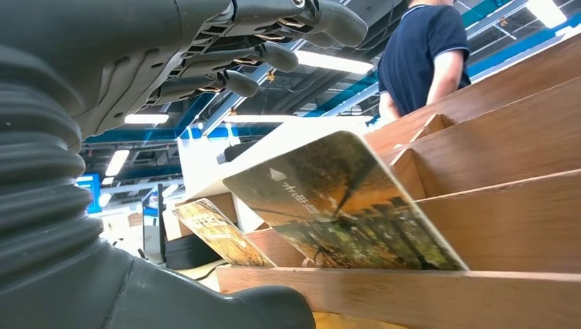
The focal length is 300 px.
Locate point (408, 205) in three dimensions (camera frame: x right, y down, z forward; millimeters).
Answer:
(23, 8, 59)

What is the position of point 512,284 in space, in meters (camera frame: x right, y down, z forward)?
(0.041, 0.022, 0.055)

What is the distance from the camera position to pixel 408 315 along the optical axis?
0.075 metres

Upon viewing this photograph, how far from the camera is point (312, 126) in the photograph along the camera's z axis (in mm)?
524

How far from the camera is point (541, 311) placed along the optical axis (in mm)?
52

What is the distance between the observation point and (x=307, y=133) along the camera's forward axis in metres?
0.518

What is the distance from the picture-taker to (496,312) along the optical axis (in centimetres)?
5.8

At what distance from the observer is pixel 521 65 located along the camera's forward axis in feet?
0.540

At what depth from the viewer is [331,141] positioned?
0.055 meters

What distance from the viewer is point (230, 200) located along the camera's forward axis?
105.6 cm
